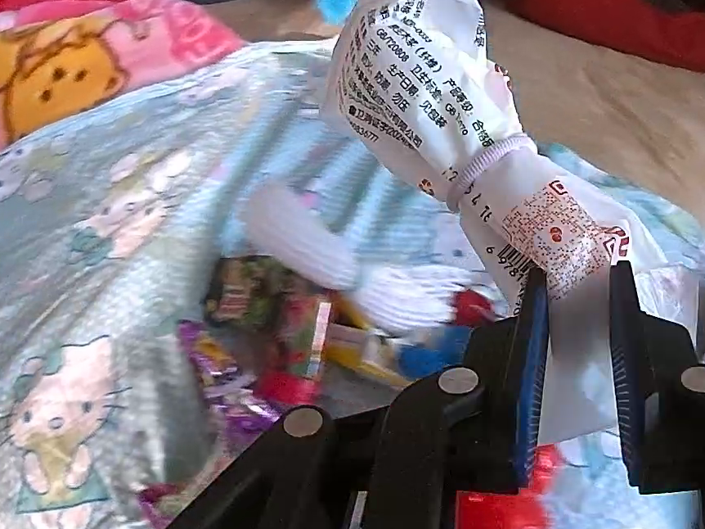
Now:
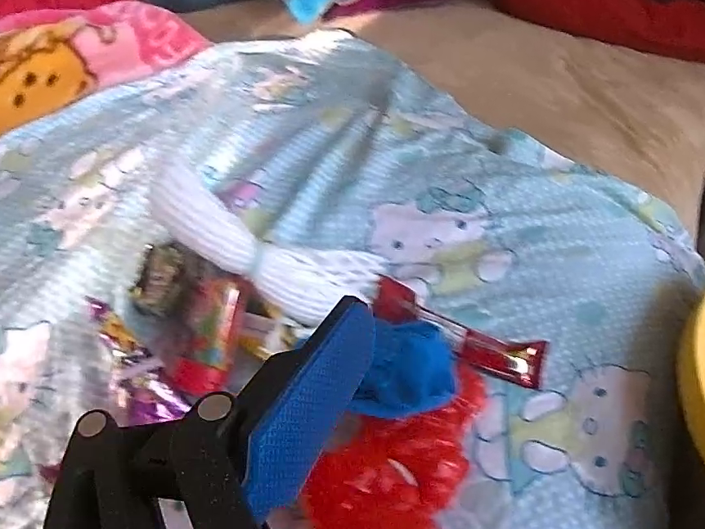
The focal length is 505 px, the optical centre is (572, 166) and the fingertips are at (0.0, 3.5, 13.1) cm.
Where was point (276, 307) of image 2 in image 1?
[369, 319]
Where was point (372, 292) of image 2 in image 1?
[451, 301]
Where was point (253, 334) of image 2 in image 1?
[348, 346]
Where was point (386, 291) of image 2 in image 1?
[465, 301]
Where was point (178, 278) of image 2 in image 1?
[260, 291]
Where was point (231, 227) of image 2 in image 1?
[327, 241]
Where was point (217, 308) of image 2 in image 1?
[312, 321]
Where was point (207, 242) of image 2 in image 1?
[301, 256]
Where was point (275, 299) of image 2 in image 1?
[372, 312]
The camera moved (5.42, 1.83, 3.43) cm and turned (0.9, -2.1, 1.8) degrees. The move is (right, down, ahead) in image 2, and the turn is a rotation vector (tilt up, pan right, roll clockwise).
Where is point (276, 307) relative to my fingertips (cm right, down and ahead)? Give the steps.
In image 1: (369, 319)
Lens distortion: too large to triangulate
Estimated depth: about 23.0 cm
Right of the camera: about -16.0 cm
Down from the camera: about 7.6 cm
Offset = (right, down, depth) - fingertips = (-16.0, 7.6, 23.0) - (0.0, 3.5, 13.1) = (-16.0, 4.1, 9.9) cm
If I closed now, would that point be between the fingertips? no
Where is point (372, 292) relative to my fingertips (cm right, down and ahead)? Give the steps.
In image 1: (451, 301)
Lens distortion: too large to triangulate
Estimated depth: about 26.9 cm
Right of the camera: about -11.6 cm
Down from the camera: about 7.3 cm
Offset = (right, down, depth) - fingertips = (-11.6, 7.3, 26.9) - (0.0, 3.5, 13.1) = (-11.6, 3.8, 13.8) cm
If I closed now, would that point be between the fingertips? no
